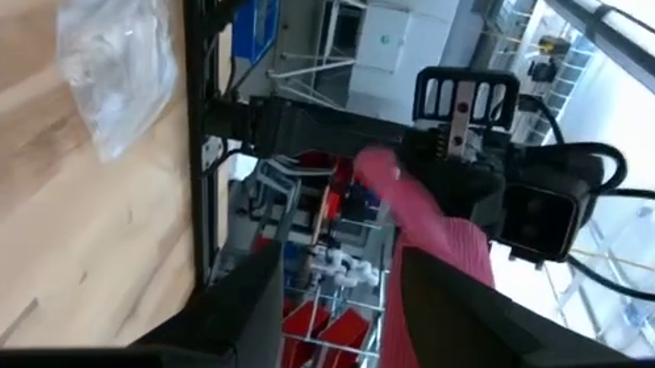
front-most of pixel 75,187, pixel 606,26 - Pixel 75,187.
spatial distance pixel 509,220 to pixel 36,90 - 34.9 centimeters.
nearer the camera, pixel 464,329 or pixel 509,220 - Pixel 464,329.
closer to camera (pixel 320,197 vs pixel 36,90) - Pixel 36,90.
